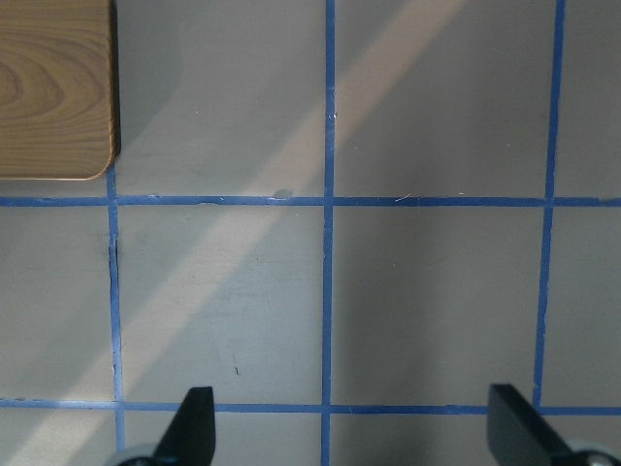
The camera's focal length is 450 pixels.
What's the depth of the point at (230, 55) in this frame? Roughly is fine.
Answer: 483 millimeters
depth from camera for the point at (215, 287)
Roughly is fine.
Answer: 507 millimeters
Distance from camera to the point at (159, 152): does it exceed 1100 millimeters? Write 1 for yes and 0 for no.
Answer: 0
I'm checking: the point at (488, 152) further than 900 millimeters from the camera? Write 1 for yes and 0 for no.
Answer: 0
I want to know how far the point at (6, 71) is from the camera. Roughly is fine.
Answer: 485 millimeters
